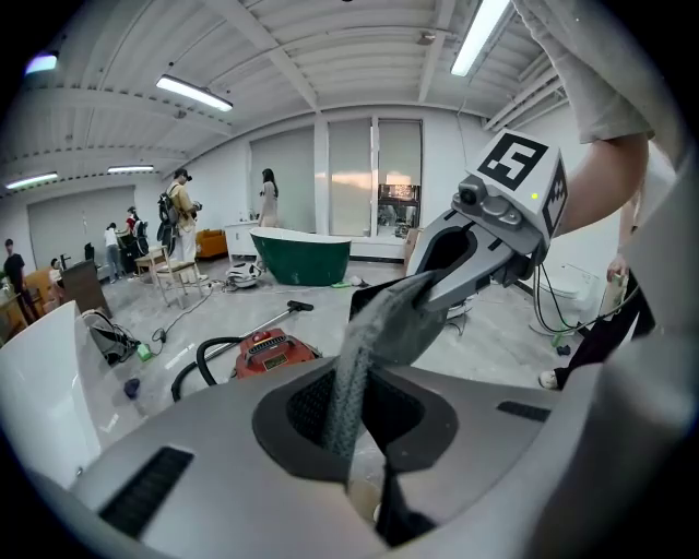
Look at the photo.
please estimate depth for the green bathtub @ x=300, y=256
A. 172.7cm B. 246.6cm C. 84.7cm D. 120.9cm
A.
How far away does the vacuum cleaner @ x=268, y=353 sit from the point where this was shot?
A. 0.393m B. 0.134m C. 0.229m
A.
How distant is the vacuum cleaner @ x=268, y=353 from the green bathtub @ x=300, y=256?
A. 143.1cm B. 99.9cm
A.
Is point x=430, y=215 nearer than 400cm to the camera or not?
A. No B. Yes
B.
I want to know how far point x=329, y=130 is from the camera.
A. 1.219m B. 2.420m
B.
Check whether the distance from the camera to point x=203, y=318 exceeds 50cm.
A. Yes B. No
A.
